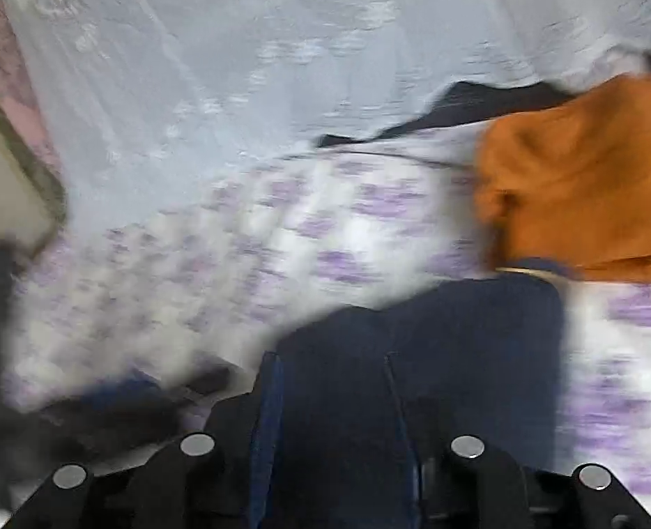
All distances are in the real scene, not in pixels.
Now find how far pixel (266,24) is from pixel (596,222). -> 0.534 metres
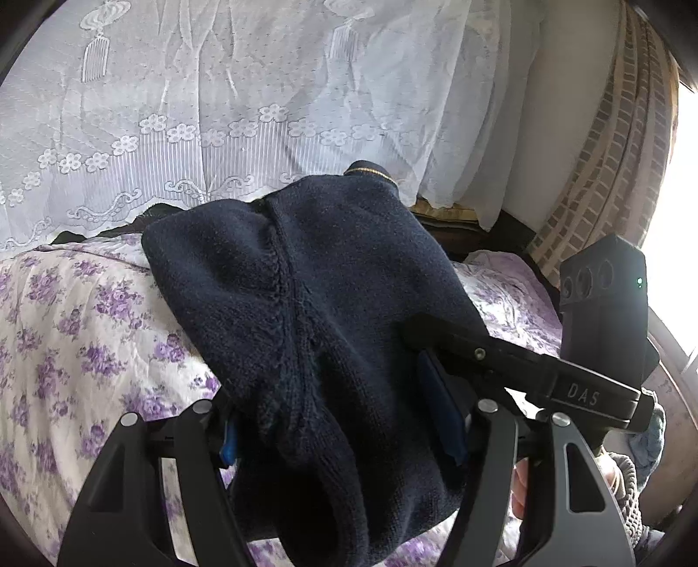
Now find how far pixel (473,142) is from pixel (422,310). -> 0.694 metres
